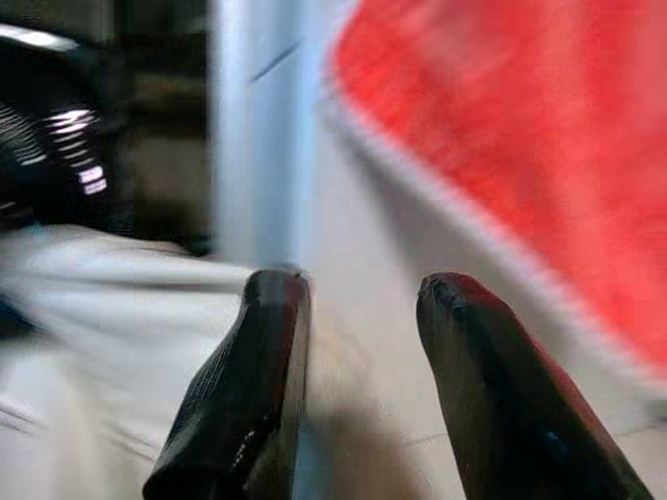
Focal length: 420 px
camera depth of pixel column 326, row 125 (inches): 9.8
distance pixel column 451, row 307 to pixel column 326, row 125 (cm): 18.9
